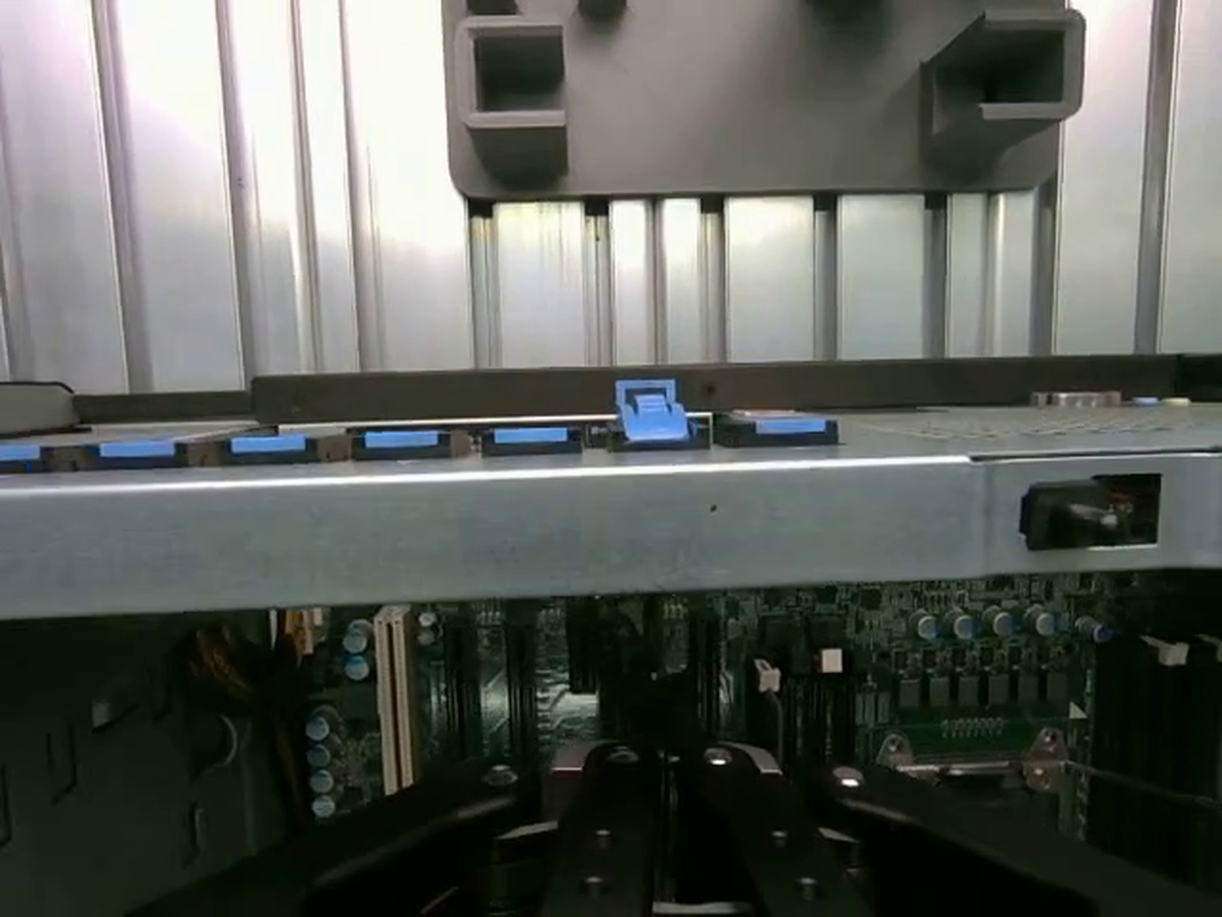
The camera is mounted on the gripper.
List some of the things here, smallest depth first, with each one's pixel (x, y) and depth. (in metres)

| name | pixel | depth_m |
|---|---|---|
| silver metal server chassis | [902, 501] | 0.098 |
| blue plastic latch | [142, 447] | 0.113 |
| blue plastic latch | [277, 442] | 0.115 |
| blue plastic latch | [382, 438] | 0.116 |
| blue plastic latch | [778, 425] | 0.120 |
| blue plastic latch | [648, 409] | 0.131 |
| gray plastic tray | [548, 98] | 0.241 |
| green circuit board | [930, 673] | 0.259 |

